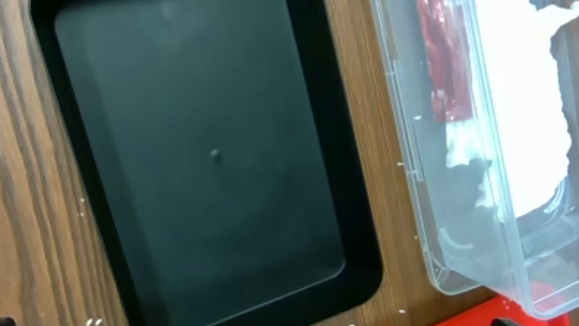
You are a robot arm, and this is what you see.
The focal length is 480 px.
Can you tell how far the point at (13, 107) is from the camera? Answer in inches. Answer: Approximately 11.8 inches.
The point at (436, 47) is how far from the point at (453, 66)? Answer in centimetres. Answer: Looks like 2.1 centimetres.
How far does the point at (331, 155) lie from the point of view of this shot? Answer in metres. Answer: 0.381 metres or so.
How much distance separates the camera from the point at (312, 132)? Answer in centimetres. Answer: It's about 38.1 centimetres away.
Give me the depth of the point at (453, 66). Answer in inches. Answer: I'd say 15.8 inches.
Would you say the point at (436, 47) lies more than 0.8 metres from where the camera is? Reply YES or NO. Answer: NO
